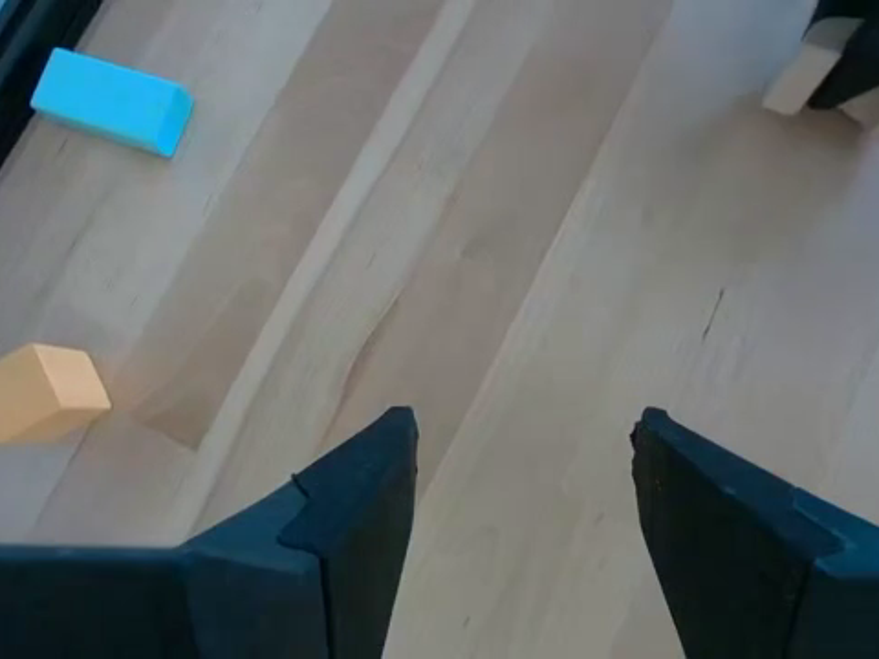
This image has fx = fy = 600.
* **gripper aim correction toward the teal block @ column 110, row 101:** left: 169 mm / up: 64 mm
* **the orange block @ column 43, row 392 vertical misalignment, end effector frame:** down: 42 mm
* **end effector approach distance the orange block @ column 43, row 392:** 107 mm
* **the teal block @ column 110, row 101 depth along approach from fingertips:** 181 mm
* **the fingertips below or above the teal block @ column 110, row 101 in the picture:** below
